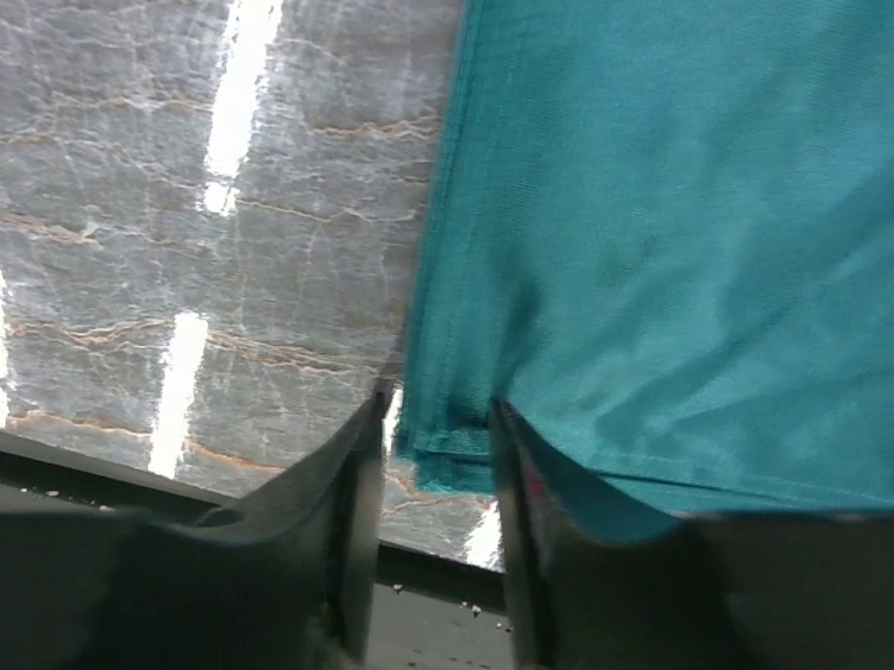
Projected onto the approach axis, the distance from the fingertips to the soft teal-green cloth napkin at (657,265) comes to 14mm.
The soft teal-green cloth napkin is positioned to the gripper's right.
